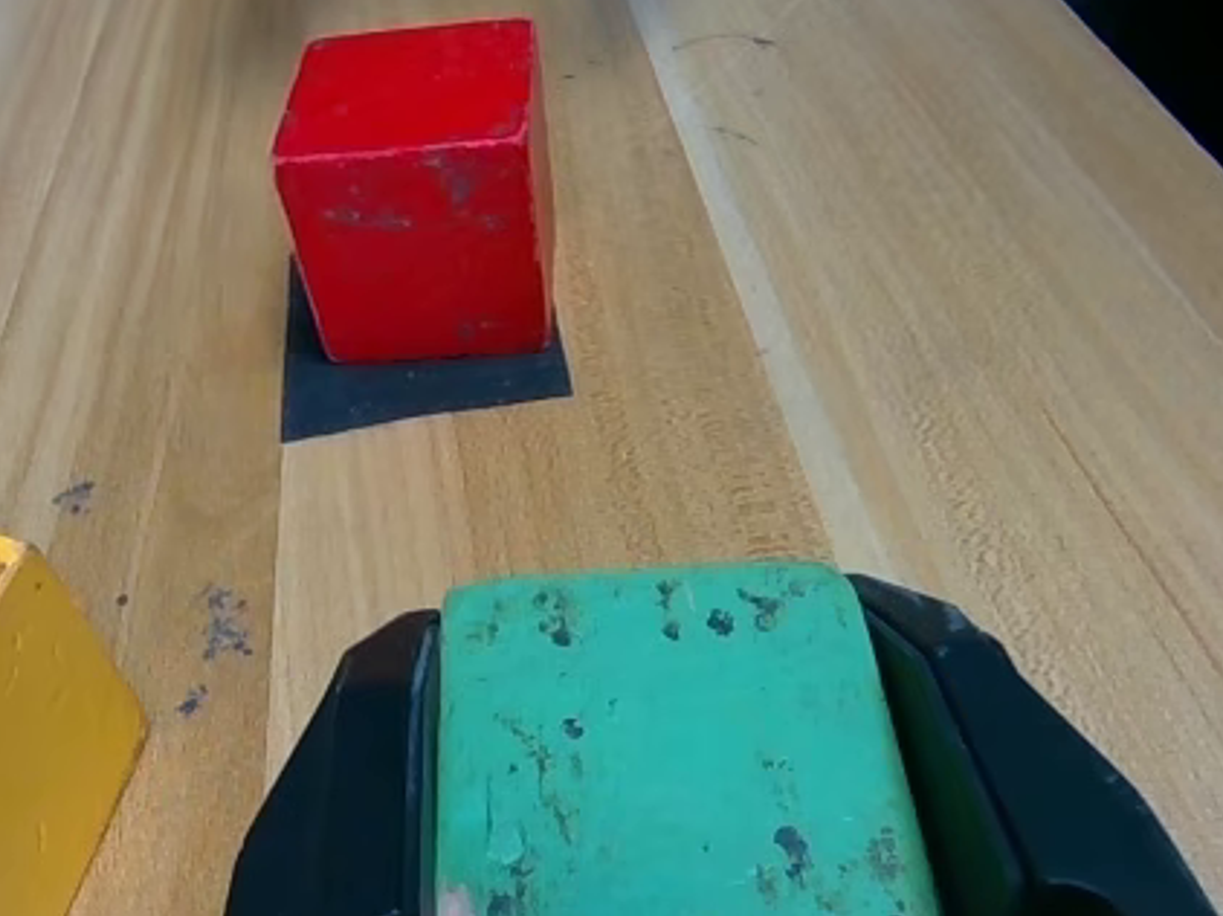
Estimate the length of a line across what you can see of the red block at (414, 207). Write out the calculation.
Physical size ≈ 5.6 cm
Opposite edges: (398, 29), (429, 358)
Size in pixels = √((429 − 398)² + (358 − 29)²) = 330 px
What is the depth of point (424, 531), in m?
0.174
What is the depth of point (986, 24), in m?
0.251
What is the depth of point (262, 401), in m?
0.199
